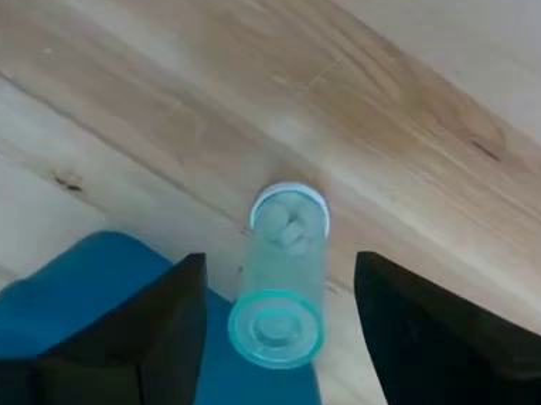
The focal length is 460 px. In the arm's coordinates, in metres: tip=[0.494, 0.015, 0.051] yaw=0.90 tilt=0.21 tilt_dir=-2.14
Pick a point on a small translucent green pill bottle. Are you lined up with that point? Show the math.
Small translucent green pill bottle: at (275, 282)
Going straight down, the gripper lands at: (287, 272)
Offset right in the picture ≈ -0.002 m
Offset up in the picture ≈ -0.002 m
Picture right, in the arm's axes = (cos(yaw), sin(yaw)) = (cos(0.90), sin(0.90)) = (0.622, 0.783)
Picture up, in the arm's axes = (-sin(yaw), cos(yaw)) = (-0.783, 0.622)
Move = offset right · picture right + offset up · picture up = -0.002 · (0.622, 0.783) + (-0.002) · (-0.783, 0.622) = (0.000, -0.003) m
New position = tip + move = (0.494, 0.015) + (0.000, -0.003) = (0.494, 0.012) m
Length of the move = √(0.000² + (-0.003)²) = 0.003 m
Lined up (within 0.02 m)? 0.003 < 0.02, so yes
